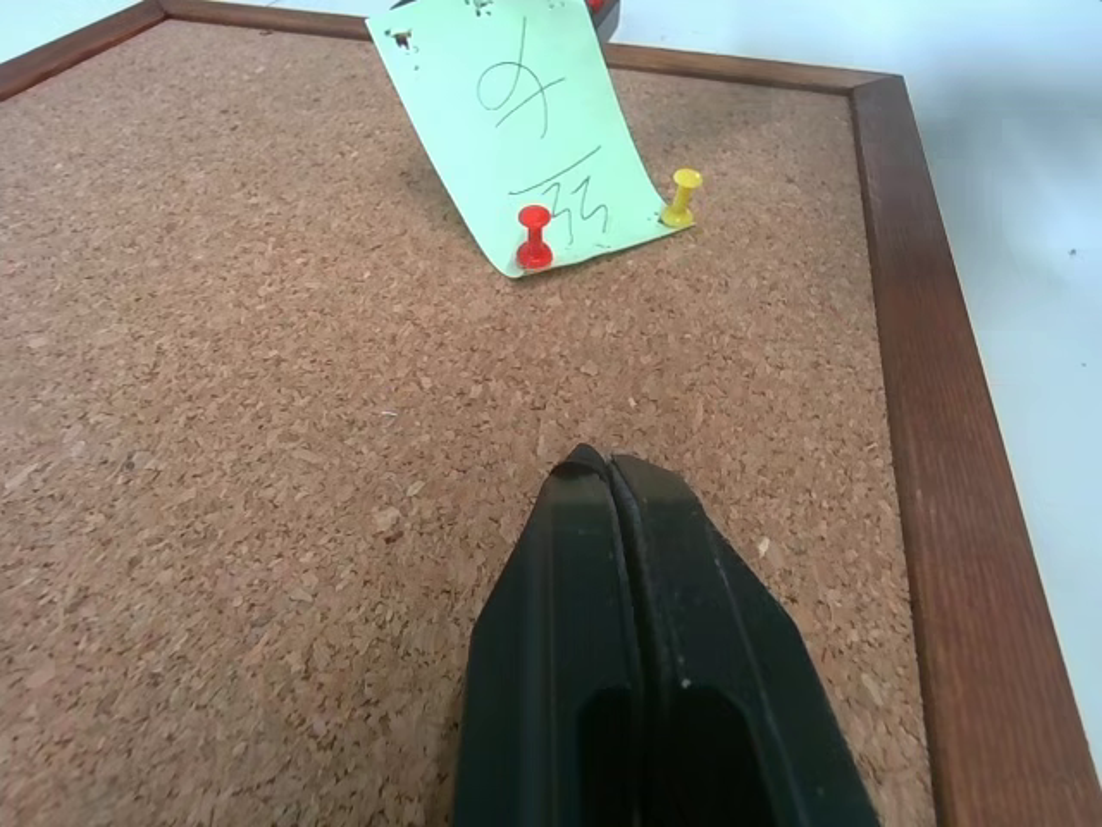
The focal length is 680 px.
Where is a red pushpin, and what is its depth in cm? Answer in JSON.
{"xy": [534, 254], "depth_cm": 15.2}
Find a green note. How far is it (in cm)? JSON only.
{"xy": [503, 85], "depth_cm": 16.2}
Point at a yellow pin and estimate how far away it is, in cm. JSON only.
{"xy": [675, 216], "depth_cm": 16.6}
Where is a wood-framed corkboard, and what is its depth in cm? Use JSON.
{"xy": [1004, 733], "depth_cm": 8.4}
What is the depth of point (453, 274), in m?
0.151
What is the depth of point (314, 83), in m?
0.226
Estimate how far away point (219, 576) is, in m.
0.098
